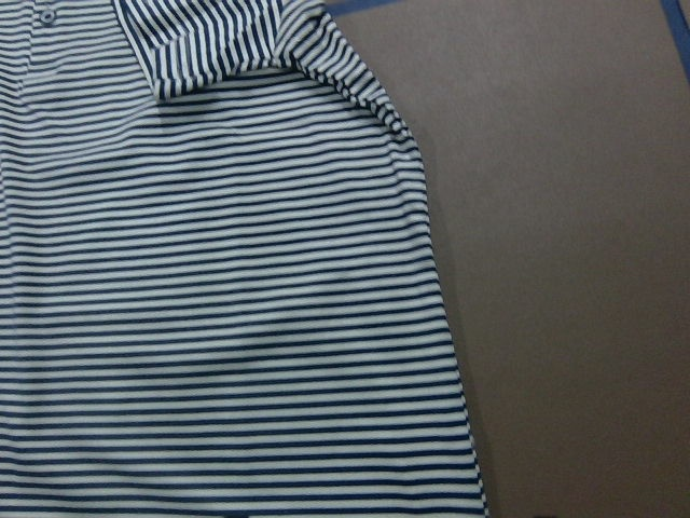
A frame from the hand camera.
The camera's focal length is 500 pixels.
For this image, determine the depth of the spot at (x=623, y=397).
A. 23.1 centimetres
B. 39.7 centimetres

A

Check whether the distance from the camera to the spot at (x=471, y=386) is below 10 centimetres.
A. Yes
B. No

B

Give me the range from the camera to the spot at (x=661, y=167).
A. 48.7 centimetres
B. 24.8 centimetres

B

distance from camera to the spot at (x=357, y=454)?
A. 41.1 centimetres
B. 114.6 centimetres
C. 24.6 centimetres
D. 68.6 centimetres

C

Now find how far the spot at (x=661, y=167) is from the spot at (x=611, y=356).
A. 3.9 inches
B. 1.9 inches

A

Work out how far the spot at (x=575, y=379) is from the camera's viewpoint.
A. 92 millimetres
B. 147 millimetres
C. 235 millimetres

C

